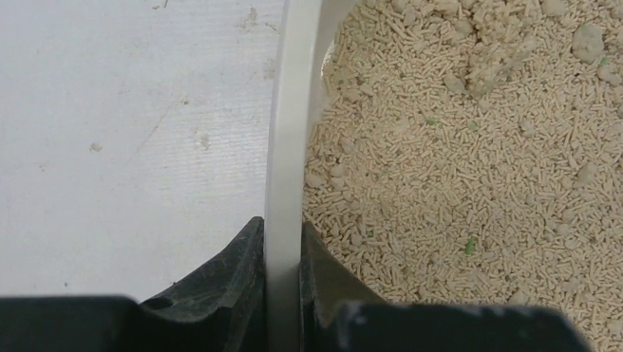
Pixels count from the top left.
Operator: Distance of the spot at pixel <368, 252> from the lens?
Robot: 20.0 centimetres
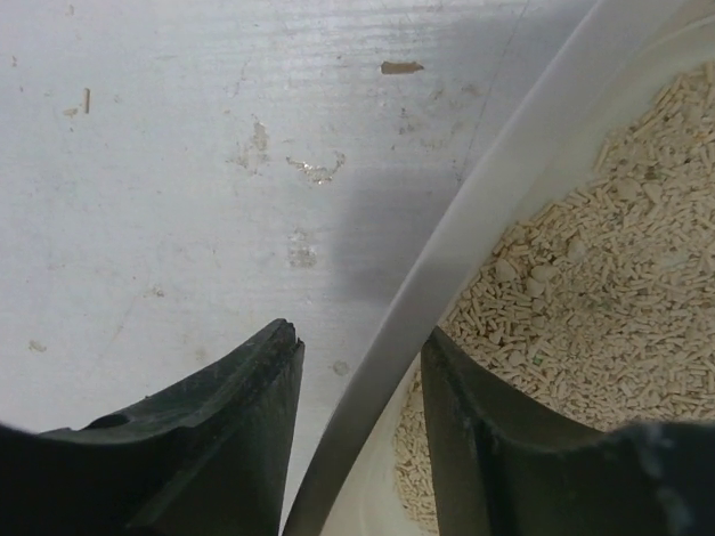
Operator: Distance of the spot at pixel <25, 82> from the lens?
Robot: 17.4 centimetres
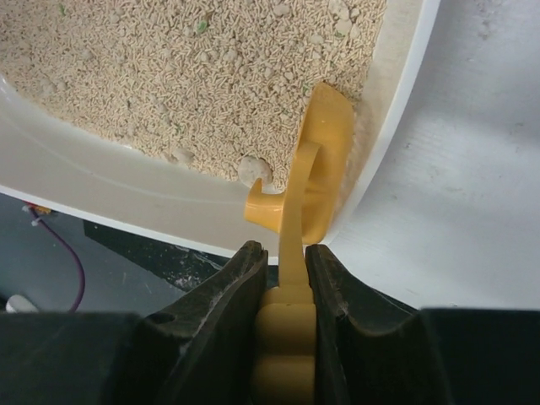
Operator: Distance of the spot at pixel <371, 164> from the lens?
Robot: 20.7 centimetres
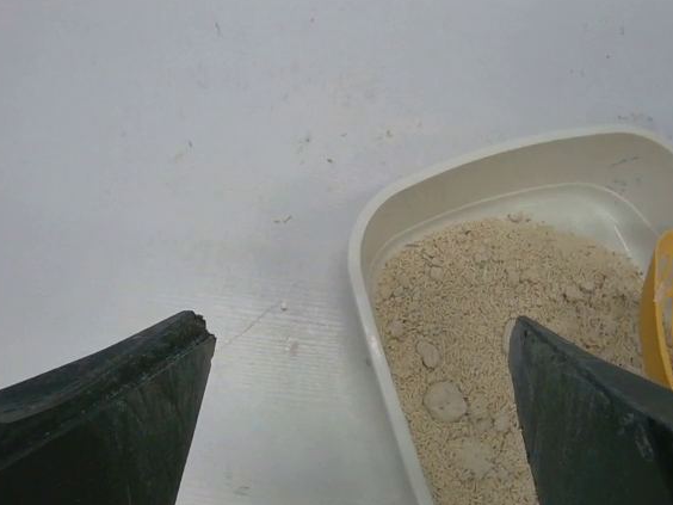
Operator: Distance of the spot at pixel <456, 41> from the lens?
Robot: 47.7 centimetres
